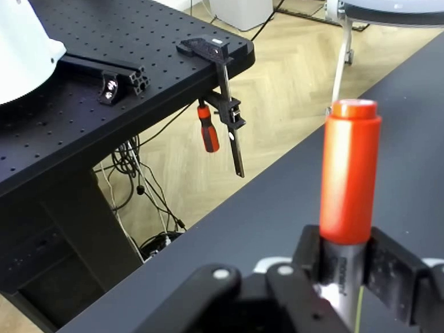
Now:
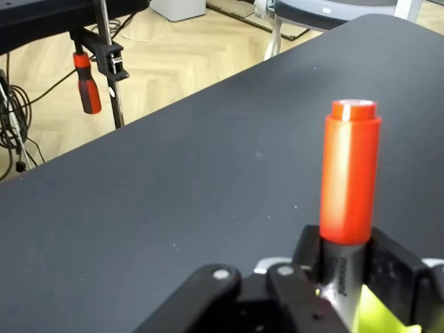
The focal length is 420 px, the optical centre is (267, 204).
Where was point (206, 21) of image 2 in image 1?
[275, 25]
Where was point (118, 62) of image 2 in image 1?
[237, 113]
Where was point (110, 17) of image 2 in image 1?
[229, 78]
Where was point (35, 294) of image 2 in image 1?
hidden
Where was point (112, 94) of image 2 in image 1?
[231, 137]
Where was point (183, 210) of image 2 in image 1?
hidden
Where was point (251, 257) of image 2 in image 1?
hidden
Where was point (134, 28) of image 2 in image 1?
hidden
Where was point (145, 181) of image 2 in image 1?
[285, 221]
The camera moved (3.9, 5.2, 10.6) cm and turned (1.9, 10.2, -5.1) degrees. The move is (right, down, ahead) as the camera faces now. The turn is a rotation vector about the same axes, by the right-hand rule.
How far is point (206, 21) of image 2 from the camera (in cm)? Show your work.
Match in image 1: (275, 25)
Lens distortion: small
With the camera's turn undone = (275, 25) rotated by (-1.9, -10.2, 5.1) degrees = (215, 38)
Disparity in y = 38 - 21 = 17 px
Pixels from centre = 38 - 204 = -166 px
Depth = (focal length * move down - pixels from centre * move ahead) / disparity = (420 * 5.2 - (-166) * 10.6) / 17 = (2184 - (-1759.6)) / 17 = 3943.6 / 17 = 232.0 cm
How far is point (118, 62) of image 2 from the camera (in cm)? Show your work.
Match in image 1: (237, 113)
Lens distortion: small
With the camera's turn undone = (237, 113) rotated by (-1.9, -10.2, 5.1) degrees = (169, 119)
Disparity in y = 119 - 62 = 57 px
Pixels from centre = 119 - 204 = -85 px
Depth = (focal length * move down - pixels from centre * move ahead) / disparity = (420 * 5.2 - (-85) * 10.6) / 57 = (2184 - (-901)) / 57 = 3085 / 57 = 54.1 cm
